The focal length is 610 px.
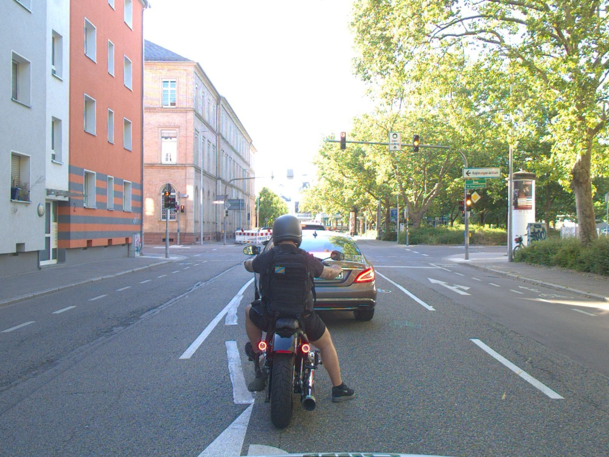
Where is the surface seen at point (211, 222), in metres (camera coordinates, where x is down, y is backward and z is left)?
(-0.49, -57.72, 8.65)

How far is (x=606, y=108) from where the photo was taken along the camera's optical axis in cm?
2169

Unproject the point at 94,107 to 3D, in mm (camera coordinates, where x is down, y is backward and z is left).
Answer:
(-4570, -24635, 8327)

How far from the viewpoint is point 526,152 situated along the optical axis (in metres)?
55.6

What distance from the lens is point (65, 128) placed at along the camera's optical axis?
21680 millimetres

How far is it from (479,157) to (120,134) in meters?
31.2

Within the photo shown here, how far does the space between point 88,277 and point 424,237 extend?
39724mm

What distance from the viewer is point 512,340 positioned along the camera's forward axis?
28.0 ft

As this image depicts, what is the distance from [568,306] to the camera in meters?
12.4

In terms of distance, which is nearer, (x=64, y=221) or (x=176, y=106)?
(x=64, y=221)

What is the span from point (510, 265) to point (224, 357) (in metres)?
19.2

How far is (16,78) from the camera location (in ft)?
61.4

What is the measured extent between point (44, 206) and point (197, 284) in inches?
252

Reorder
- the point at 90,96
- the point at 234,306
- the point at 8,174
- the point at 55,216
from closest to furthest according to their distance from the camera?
the point at 234,306 < the point at 8,174 < the point at 55,216 < the point at 90,96

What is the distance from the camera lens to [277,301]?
4.78 metres

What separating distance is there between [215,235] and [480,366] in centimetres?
5338

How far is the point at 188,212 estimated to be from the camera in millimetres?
48287

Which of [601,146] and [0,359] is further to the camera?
[601,146]

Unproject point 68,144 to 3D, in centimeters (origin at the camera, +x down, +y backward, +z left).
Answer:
(-282, -2190, 834)

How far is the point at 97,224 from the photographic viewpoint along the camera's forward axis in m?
24.8

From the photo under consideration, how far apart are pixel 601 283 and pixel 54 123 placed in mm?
18037

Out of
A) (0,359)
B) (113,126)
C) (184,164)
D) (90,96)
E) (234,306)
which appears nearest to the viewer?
(0,359)

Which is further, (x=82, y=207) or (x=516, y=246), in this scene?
(x=516, y=246)
